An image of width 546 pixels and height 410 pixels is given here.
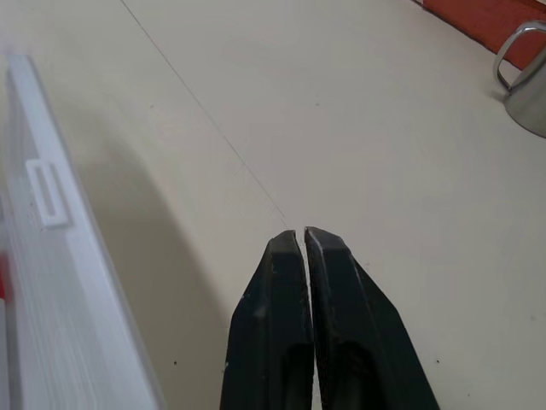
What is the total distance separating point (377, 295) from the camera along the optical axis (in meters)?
0.069

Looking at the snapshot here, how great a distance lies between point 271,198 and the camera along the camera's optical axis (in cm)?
22.5

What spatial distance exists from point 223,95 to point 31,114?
17.0 cm

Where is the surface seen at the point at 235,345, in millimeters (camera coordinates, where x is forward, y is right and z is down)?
(62, -6, 26)

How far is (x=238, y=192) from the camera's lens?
8.86 inches

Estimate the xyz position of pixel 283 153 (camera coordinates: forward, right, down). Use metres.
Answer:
(0.248, 0.011, -0.038)

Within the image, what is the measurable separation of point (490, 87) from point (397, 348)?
1.196 feet

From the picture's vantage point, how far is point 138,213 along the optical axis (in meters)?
0.209

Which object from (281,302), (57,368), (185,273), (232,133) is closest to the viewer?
(281,302)

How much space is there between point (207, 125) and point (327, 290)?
8.42 inches

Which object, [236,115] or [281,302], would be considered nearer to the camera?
[281,302]

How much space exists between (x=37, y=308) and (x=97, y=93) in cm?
18.3

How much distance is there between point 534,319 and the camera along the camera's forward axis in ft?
0.629

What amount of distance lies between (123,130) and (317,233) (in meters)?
0.211

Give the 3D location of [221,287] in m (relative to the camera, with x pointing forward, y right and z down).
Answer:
(0.184, -0.026, 0.045)

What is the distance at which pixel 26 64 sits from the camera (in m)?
0.137

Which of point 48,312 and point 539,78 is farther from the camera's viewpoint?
point 539,78

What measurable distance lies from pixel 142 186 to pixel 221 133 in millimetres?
72

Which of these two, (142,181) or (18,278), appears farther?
(142,181)

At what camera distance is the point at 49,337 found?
140 mm

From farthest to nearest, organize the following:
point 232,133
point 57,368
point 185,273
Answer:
point 232,133
point 185,273
point 57,368

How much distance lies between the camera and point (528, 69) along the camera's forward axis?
0.961 ft

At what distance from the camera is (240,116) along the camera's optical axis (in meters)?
0.266
